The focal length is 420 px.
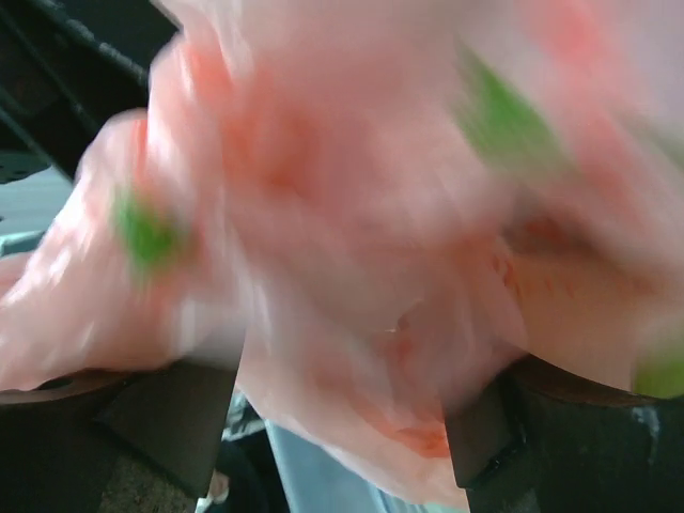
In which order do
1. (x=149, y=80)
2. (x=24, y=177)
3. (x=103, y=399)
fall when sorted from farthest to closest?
(x=24, y=177) > (x=149, y=80) > (x=103, y=399)

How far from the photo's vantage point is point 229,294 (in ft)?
0.290

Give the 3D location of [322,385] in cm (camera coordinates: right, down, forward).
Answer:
(-0.7, 3.1, 10.0)

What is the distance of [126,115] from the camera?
0.349 feet

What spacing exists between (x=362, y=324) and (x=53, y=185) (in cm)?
42.8

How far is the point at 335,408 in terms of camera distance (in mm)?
104

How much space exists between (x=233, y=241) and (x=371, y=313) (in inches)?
1.27

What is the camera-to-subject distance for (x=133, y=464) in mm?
75

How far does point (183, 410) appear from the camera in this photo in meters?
0.096

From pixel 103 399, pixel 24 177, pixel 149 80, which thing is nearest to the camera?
pixel 103 399

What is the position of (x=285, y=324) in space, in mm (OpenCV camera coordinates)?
(-14, 15, 91)

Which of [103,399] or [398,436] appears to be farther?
[398,436]

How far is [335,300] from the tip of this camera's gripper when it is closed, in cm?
6.2

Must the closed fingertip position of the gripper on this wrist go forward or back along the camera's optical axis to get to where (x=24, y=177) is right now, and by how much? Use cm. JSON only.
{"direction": "forward", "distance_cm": 6.9}

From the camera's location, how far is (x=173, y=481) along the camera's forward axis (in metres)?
0.091

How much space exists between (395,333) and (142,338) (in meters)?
0.052

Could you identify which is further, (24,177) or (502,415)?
(24,177)

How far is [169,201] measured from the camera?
83 millimetres

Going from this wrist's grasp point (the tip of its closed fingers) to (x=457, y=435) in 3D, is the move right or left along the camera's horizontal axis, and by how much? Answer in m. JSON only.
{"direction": "right", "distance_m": 0.031}

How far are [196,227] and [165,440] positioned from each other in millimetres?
45

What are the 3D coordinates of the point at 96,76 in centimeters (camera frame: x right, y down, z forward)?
(-6.0, -4.2, 9.9)

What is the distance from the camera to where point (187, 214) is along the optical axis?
0.083 m

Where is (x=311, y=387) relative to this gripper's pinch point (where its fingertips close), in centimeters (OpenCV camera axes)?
(-0.4, 1.4, -4.8)

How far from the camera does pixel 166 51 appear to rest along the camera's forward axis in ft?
0.282

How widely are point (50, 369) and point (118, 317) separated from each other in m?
0.015

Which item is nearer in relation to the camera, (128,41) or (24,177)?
(128,41)
